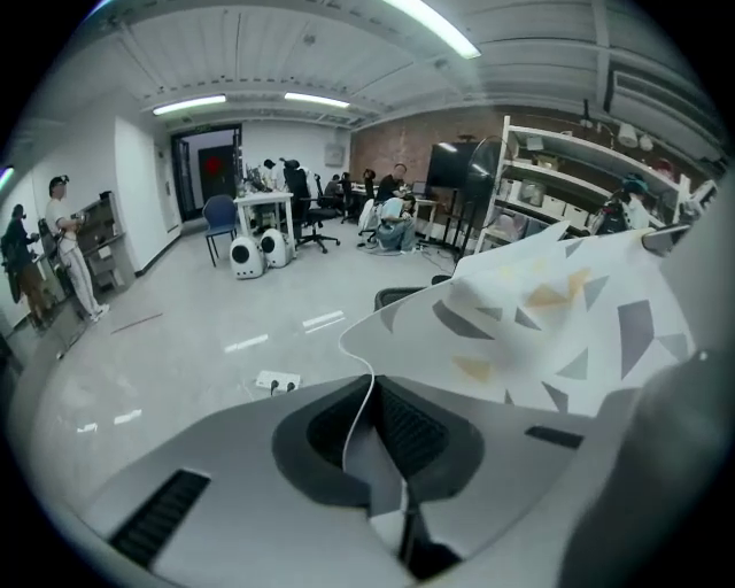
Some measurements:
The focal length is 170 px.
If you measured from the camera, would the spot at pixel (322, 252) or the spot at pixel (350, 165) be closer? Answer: the spot at pixel (322, 252)
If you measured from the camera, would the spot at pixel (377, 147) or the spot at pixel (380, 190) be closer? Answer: the spot at pixel (380, 190)
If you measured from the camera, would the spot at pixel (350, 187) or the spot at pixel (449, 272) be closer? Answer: the spot at pixel (449, 272)
